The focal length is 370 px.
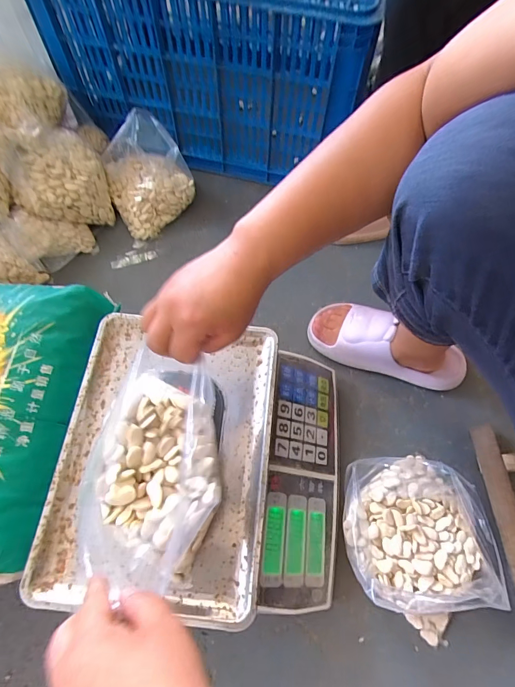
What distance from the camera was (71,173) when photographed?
0.653 metres

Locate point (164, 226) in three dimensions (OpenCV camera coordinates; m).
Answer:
(-0.181, -0.226, 0.715)

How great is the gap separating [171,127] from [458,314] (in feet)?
2.264

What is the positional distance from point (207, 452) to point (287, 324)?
1.027ft

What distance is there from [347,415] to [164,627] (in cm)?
42.0

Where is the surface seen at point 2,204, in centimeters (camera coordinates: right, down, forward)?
(-42.4, -23.2, 61.5)

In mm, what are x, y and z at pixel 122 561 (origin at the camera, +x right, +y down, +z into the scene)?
(-146, 235, 398)

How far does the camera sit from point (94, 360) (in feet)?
1.569

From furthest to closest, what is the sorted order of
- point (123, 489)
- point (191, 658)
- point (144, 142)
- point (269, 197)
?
point (144, 142)
point (123, 489)
point (269, 197)
point (191, 658)

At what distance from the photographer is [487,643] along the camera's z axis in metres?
0.453

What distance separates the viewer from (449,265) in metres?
0.242

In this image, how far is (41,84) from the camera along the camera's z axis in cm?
63.6

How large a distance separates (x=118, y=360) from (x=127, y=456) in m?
0.160

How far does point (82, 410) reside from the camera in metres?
0.453

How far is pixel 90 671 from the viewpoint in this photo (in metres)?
0.180

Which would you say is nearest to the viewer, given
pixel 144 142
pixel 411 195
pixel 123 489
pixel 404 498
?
pixel 411 195

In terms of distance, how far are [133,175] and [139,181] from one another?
0.083 feet

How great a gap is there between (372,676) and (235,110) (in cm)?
88.4

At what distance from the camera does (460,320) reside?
272mm

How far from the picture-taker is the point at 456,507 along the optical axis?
0.481m

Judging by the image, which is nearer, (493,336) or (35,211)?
(493,336)

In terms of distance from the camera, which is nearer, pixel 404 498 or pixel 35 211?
pixel 404 498

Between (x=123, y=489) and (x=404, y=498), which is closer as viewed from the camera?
(x=123, y=489)
